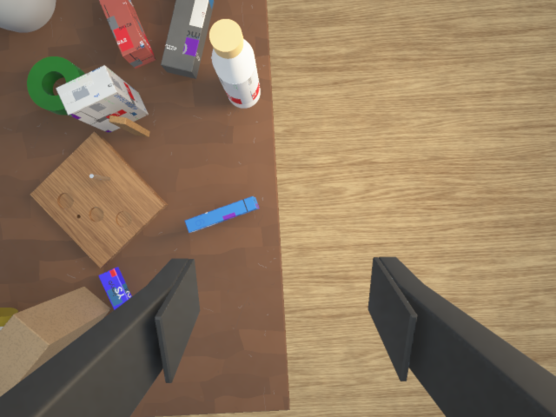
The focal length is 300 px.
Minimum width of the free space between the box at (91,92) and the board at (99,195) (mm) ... 10
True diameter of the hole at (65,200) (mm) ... 22
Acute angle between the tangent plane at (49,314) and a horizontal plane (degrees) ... 90
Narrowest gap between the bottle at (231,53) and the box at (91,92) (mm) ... 111
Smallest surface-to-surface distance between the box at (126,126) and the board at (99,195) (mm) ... 34
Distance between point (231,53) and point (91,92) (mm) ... 169
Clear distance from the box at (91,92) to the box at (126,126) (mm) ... 11
